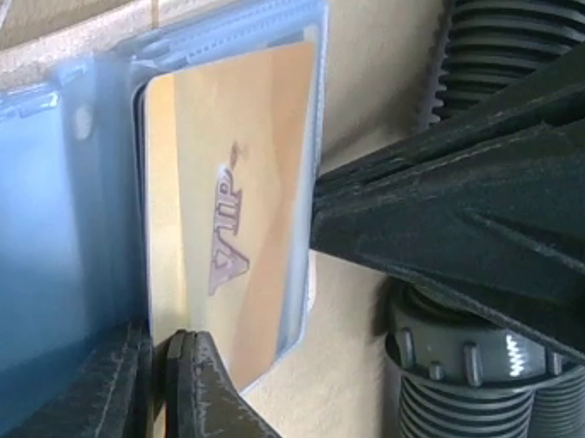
The picture puts the orange-tan VIP card near (244, 208) at a depth of 15.8 centimeters.
Comparing how far the spot at pixel (319, 80) and the spot at pixel (527, 62) are from the camera, the nearer is the spot at pixel (319, 80).
The camera depth at the spot at pixel (500, 79) is 22.2 centimeters.
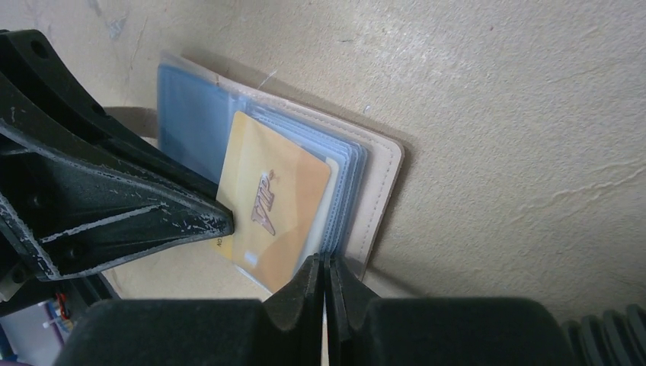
The picture puts the table near (495, 115) at a depth of 11.2 centimeters.
Comparing how far the spot at pixel (140, 210) and the spot at pixel (433, 209) are from the camera, the nearer is the spot at pixel (433, 209).
The camera depth at the spot at pixel (183, 78) is 18.4 centimeters.
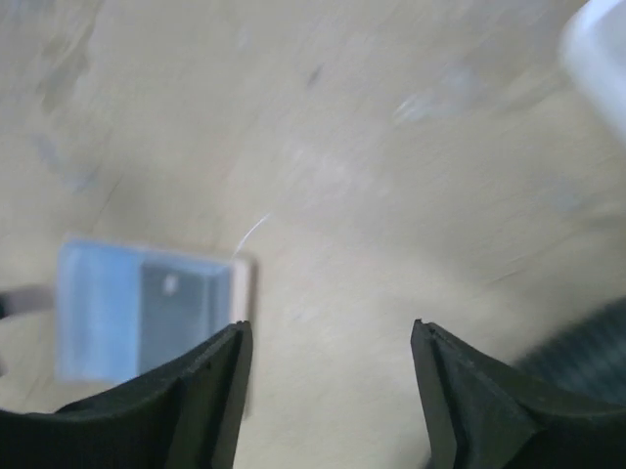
The picture puts the spot at pixel (362, 323) at a depth of 23.4 centimeters.
Comparing how far the spot at pixel (495, 226) and the holder near (151, 308) are from the camera, the nearer is the spot at pixel (495, 226).
The camera depth at the spot at pixel (569, 151) is 18.9 centimeters.
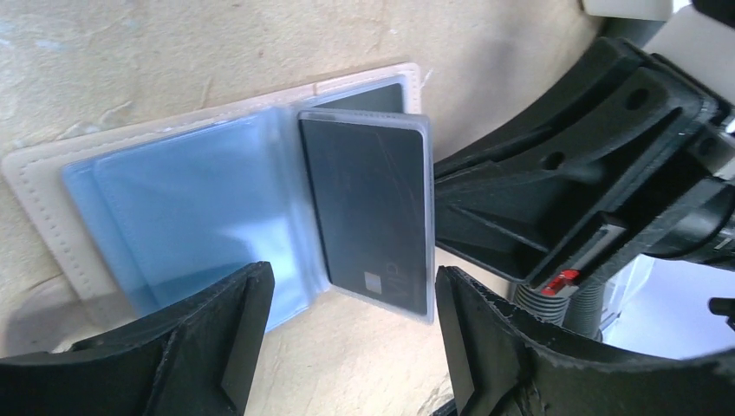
The picture puts the spot at pixel (165, 204) at a depth of 13.5 centimeters.
Comparing how far the tan-beige card holder near (35, 185) and the spot at pixel (437, 297) are from the camera, the nearer is the tan-beige card holder near (35, 185).
The camera depth at the light blue card near (182, 209) is 13.9 centimeters.
